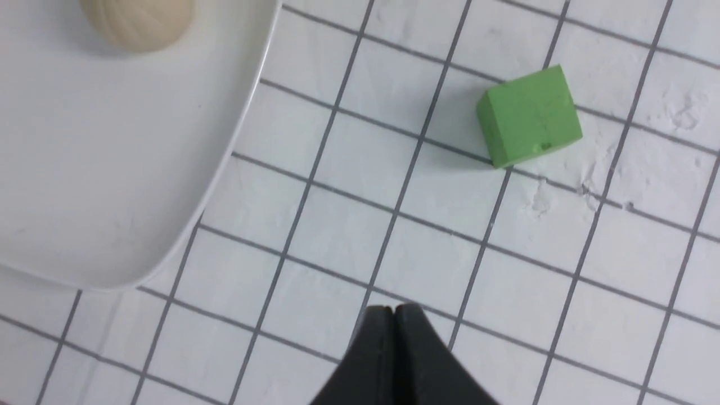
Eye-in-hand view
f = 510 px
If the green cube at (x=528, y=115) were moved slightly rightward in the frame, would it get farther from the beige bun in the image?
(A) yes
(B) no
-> A
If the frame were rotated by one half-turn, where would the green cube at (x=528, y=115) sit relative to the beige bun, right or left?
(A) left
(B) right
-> A
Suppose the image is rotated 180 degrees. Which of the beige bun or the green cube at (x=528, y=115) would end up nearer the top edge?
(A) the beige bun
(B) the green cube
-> B
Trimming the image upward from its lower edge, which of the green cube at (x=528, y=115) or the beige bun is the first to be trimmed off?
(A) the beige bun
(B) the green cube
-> B
